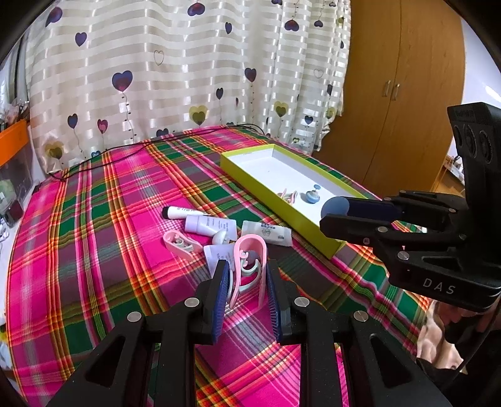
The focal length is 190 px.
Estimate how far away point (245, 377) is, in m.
0.126
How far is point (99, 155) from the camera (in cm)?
42.5
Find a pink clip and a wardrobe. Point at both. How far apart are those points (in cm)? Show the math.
Pink clip: pixel (181, 246), depth ≈ 22.2 cm
Wardrobe: pixel (390, 139), depth ≈ 78.3 cm
Offset in the image plane ≈ 96.2 cm
Depth offset = 78.3 − 22.2 = 56.1 cm
Distance = √(offset in the image plane² + depth offset²) = √(96.2² + 56.1²) = 111.4 cm
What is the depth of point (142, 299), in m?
0.170
